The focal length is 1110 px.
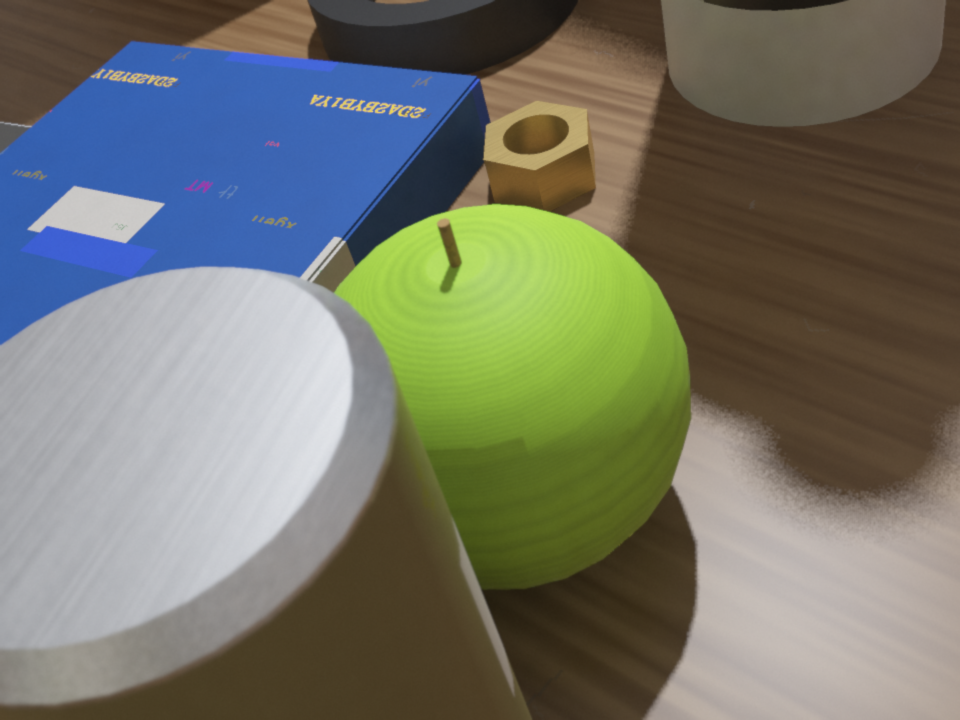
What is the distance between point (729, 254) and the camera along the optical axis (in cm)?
31.0

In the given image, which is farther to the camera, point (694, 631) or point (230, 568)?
point (694, 631)

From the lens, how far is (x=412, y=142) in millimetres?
334

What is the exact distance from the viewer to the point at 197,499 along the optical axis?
121mm

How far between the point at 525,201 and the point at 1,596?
9.59 inches

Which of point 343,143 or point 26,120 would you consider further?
point 26,120

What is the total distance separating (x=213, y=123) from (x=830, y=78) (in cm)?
19.7

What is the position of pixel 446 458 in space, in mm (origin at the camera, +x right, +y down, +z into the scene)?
(-6, 18, 200)

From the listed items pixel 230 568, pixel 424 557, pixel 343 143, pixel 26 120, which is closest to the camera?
pixel 230 568

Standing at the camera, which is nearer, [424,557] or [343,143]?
[424,557]

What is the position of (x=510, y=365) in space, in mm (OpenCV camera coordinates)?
(5, 1, 199)

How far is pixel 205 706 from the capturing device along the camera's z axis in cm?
11.7

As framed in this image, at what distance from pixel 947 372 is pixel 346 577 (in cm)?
19.3

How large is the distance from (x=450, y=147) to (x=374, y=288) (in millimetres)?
141

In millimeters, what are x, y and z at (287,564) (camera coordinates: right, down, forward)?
(-20, 21, 115)

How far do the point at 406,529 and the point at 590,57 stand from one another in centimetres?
29.8

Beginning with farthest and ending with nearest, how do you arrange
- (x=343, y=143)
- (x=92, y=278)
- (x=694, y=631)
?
(x=343, y=143)
(x=92, y=278)
(x=694, y=631)

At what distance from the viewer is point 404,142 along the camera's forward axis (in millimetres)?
335

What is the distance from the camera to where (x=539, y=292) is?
20.5 cm

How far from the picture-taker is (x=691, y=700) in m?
0.222

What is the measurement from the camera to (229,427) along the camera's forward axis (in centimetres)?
12.8

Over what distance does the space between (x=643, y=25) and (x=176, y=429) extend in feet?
1.044

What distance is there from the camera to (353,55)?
0.415 meters
